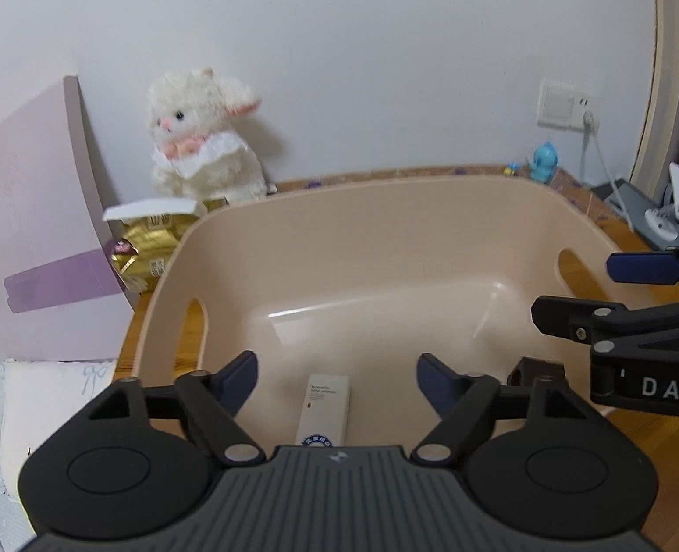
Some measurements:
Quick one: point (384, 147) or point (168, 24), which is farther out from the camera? Point (384, 147) is the more distant one.
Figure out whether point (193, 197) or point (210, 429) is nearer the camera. Point (210, 429), by the look of it.
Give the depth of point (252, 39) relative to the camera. About 35.5 centimeters.
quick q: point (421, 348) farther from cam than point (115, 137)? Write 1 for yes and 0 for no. 0
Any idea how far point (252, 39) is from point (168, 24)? They're about 13.1 centimeters apart.
